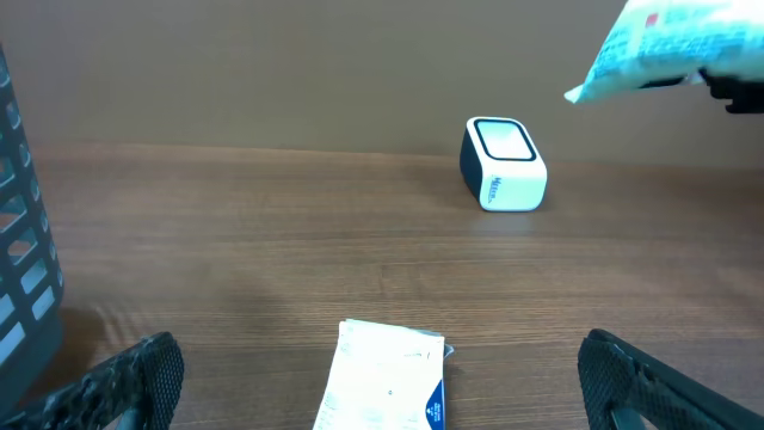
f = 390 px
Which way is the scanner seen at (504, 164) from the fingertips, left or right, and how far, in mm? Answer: Right by 151 mm
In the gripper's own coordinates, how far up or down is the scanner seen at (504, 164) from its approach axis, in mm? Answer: Down by 83 mm
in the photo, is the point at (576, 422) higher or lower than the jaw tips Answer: Lower
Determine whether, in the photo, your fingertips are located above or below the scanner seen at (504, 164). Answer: Below
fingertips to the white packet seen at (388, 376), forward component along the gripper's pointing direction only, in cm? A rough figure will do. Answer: 11 cm
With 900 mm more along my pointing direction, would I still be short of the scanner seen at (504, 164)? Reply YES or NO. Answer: NO
